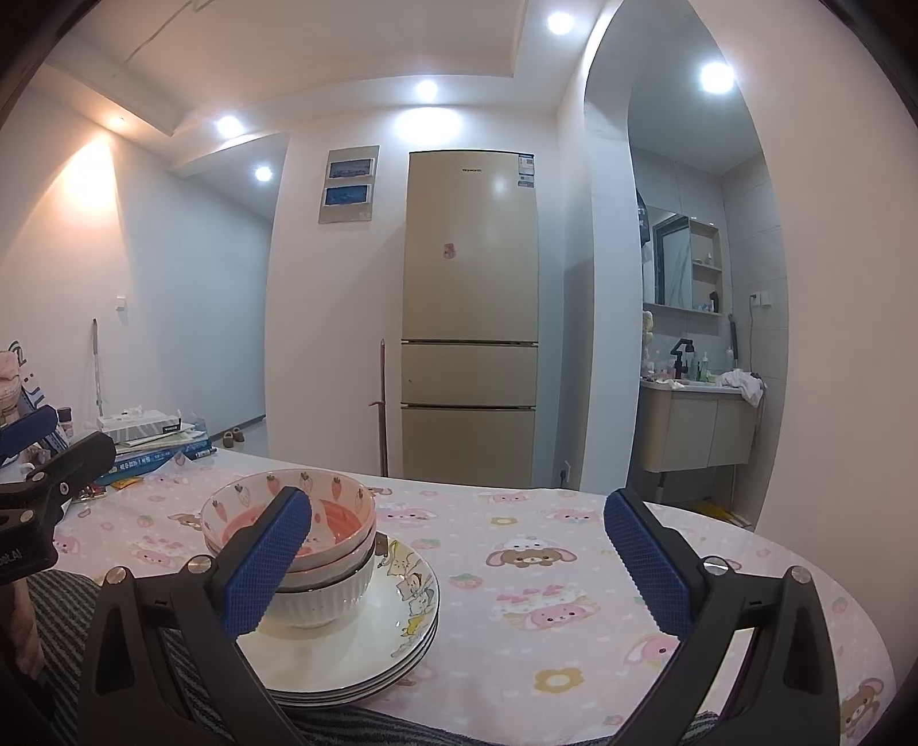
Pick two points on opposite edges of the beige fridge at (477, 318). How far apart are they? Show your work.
True span: about 51.1 cm
Edges: (403, 316), (537, 320)
Apparent span = sqrt((537 - 403)^2 + (320 - 316)^2) = 134 px
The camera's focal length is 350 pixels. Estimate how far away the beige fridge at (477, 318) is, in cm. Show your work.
Distance = focal length * true span / apparent span = 350 * 51.1 / 134 = 133.5 cm
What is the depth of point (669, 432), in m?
1.416
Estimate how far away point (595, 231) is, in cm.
133.6
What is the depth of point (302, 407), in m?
1.858
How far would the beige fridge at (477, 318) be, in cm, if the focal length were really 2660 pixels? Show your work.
Distance = focal length * true span / apparent span = 2660 * 51.1 / 134 = 1014.4 cm
